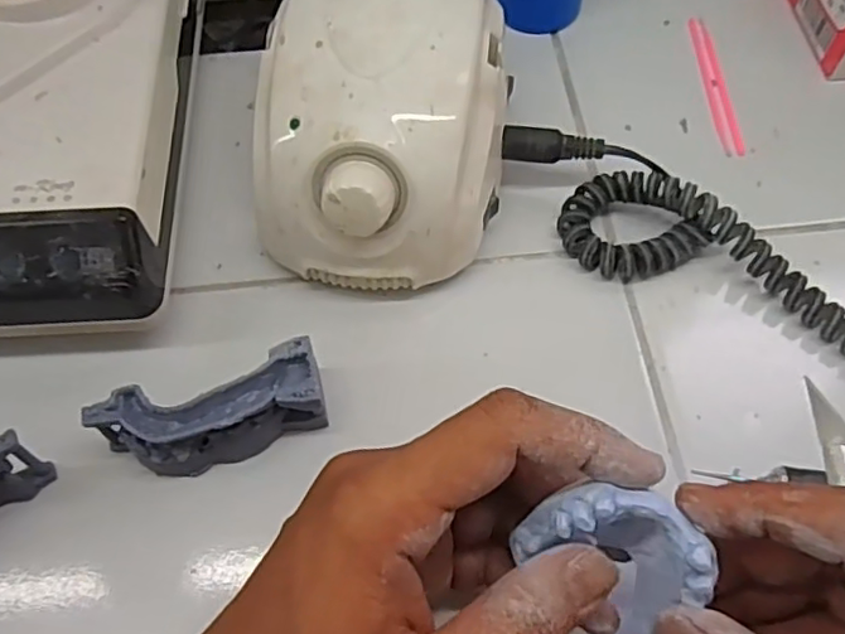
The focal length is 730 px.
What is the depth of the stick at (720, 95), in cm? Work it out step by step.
Edge pixels: (692, 18), (736, 156)
Real size ~ 7.6 cm
Size in pixels = sqrt((736 - 692)**2 + (156 - 18)**2) = 145 px
Depth = focal length * real size / size in pixels = 730 * 7.6 / 145 = 38.3 cm
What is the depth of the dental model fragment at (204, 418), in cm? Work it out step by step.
Edge pixels: (83, 426), (316, 359)
Real size ~ 9.6 cm
Size in pixels = sqrt((316 - 83)**2 + (426 - 359)**2) = 242 px
Depth = focal length * real size / size in pixels = 730 * 9.6 / 242 = 29.0 cm
